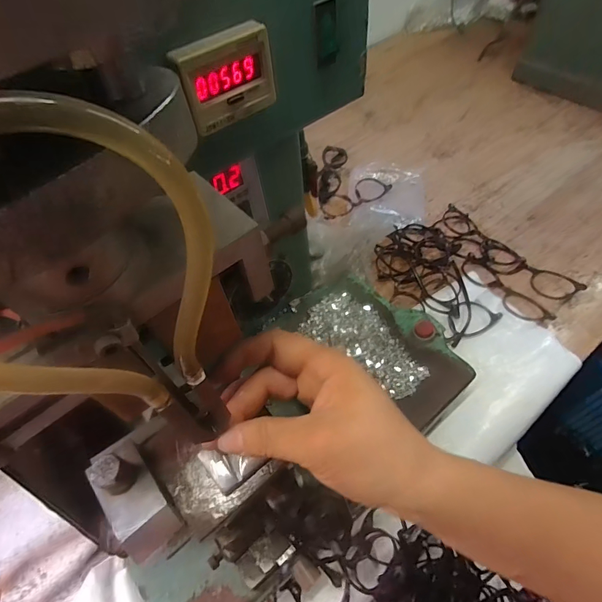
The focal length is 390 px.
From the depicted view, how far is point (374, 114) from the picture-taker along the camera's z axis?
0.943 m

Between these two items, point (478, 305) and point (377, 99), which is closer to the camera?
point (478, 305)

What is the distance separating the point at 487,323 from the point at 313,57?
0.437m

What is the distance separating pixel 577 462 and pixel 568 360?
1162 mm

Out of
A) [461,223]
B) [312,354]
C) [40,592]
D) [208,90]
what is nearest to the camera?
[208,90]

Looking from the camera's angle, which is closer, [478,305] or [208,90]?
[208,90]

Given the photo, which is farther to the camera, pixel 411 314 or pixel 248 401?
pixel 411 314

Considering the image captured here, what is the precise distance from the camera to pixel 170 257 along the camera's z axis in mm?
143

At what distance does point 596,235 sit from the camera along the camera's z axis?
2.414ft

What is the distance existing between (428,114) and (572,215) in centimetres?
40.4

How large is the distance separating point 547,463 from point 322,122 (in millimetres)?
1484

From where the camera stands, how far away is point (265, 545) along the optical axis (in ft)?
1.073

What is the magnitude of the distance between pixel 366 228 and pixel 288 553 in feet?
1.413

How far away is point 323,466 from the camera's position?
0.200 m

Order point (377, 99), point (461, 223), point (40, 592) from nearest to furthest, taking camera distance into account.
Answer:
point (40, 592)
point (461, 223)
point (377, 99)

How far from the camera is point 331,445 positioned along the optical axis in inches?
7.77

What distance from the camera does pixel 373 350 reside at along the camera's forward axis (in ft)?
1.427

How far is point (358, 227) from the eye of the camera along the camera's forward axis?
1.936 ft

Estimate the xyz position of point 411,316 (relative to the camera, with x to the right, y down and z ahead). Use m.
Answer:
(0.129, 0.018, 0.449)

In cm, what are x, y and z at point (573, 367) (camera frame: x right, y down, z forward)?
(36.4, 8.9, 51.5)

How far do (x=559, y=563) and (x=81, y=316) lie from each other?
30.1 cm

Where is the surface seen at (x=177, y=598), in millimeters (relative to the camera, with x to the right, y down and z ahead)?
(-107, 258, 335)

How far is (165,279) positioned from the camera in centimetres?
14.5
